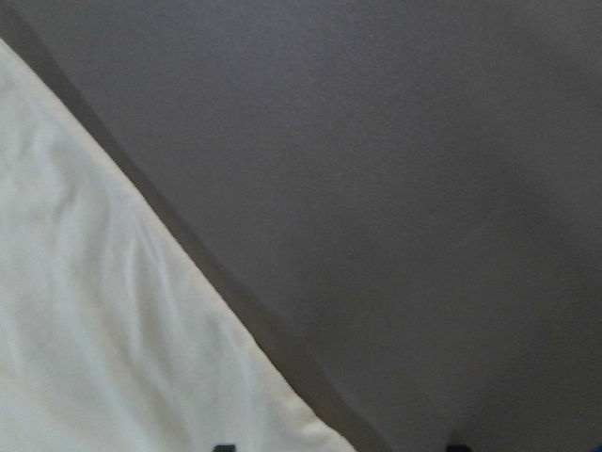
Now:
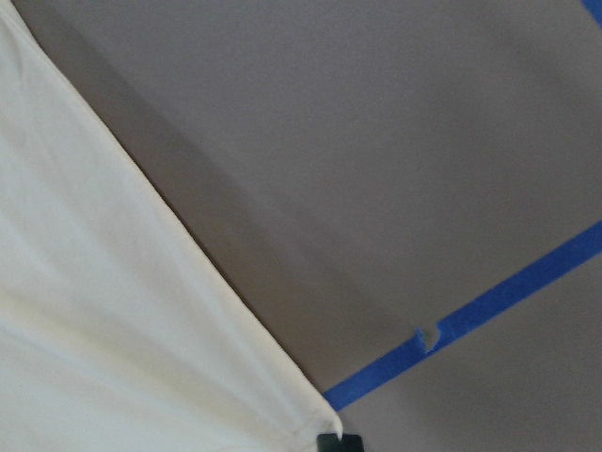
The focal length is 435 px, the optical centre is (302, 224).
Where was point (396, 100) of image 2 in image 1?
[484, 187]
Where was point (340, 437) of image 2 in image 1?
out of view
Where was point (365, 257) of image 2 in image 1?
[447, 384]
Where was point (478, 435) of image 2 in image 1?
out of view
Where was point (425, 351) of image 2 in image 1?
out of view
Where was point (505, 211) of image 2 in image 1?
out of view
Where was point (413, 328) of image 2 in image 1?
out of view
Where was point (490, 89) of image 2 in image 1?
out of view
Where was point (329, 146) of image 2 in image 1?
[399, 241]
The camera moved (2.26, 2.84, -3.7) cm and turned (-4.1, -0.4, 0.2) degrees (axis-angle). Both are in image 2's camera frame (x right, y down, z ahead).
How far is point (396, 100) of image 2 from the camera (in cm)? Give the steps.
In image 1: (484, 187)
Lens distortion: small
Corrected for the turn = (484, 187) rotated by (4.1, 0.4, -0.2) degrees = (489, 155)
Parallax in x = 489 - 396 = 93 px
Pixels from centre = 489 - 302 = 187 px
Depth = (focal length * move right - pixels from centre * move ahead) / parallax = (435 * 2.26 - 187 * (-3.7)) / 93 = (983.1 - (-691.9)) / 93 = 1675 / 93 = 18.0 cm
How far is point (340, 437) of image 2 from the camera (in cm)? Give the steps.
In image 1: out of view, so can't triangulate
Estimated depth ≈ 15.8 cm
